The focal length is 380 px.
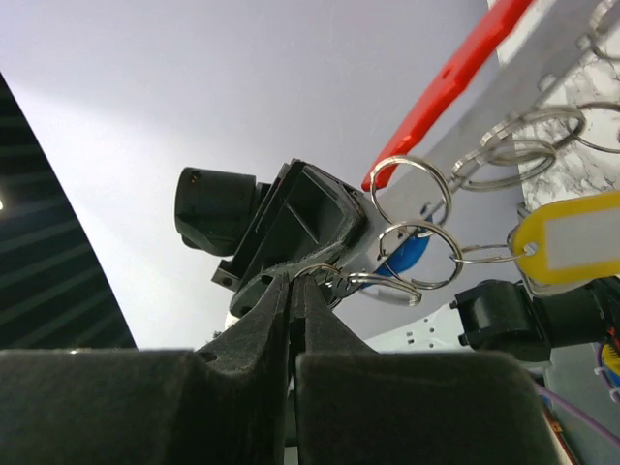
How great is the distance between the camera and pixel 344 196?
0.18m

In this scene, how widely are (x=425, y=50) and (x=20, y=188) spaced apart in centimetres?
193.6

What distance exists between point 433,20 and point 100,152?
27.49 inches

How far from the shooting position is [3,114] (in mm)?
1795

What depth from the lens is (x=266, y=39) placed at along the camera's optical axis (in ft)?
2.18

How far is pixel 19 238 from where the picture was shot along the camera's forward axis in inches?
68.47

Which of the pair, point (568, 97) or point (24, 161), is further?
point (24, 161)

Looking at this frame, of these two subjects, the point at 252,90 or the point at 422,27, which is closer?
the point at 422,27

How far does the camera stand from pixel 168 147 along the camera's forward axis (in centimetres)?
77.0

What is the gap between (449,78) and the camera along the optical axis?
0.14m

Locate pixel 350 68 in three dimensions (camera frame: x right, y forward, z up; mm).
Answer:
(66, 653, 285)

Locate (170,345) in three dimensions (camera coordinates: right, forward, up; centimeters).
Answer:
(-35.2, 94.1, -27.5)

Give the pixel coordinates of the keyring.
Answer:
(449, 254)

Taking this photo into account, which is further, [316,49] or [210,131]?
[210,131]

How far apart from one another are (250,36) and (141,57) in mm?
223

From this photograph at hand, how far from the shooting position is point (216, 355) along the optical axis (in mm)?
73

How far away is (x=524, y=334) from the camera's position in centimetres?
40.5

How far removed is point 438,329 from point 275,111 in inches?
18.65
